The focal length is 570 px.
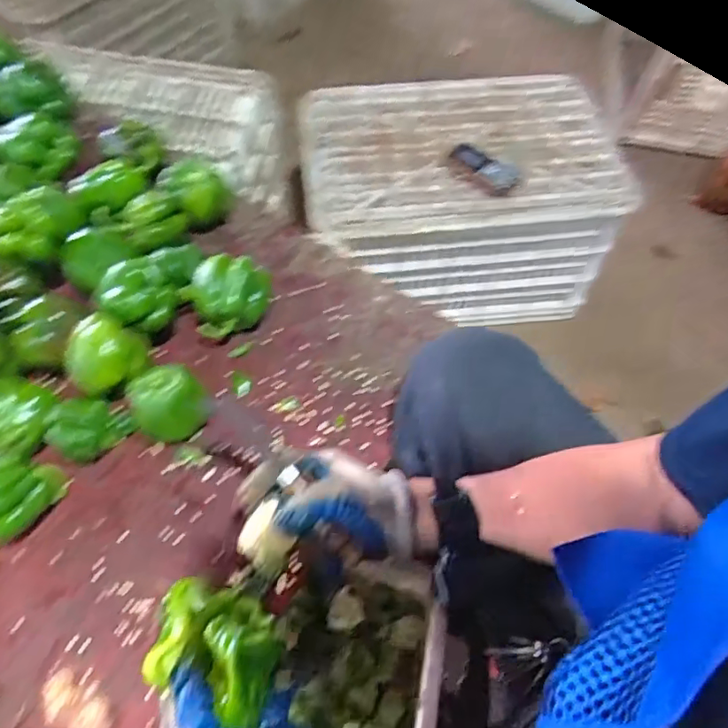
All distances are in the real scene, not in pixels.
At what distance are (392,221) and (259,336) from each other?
295mm

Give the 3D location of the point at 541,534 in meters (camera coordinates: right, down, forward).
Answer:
(0.136, 0.131, 0.438)

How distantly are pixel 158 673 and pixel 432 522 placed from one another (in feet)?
0.725

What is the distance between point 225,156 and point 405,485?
585 mm

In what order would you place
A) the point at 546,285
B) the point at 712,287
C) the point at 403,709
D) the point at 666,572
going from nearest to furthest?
1. the point at 666,572
2. the point at 403,709
3. the point at 546,285
4. the point at 712,287

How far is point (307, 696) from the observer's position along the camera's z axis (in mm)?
602

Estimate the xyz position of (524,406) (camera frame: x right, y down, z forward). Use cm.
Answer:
(14.4, 3.8, 51.4)

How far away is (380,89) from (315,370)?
0.555 metres

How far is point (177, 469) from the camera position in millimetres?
588

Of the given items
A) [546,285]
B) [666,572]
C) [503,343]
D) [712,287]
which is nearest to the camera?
[666,572]

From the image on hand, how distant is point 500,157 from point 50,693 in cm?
86.9

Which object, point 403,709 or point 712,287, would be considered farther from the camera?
point 712,287

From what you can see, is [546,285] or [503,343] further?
[546,285]

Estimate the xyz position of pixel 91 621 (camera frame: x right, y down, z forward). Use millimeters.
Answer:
(-245, 232, 515)

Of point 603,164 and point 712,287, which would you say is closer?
point 603,164

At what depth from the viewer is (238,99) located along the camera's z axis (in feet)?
2.908

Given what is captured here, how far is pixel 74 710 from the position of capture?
1.572 feet

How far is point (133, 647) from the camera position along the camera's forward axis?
509mm

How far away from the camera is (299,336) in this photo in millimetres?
673

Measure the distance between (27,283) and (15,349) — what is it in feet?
0.284

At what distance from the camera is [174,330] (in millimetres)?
662

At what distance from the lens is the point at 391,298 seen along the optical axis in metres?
0.698

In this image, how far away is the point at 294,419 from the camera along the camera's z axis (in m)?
0.620
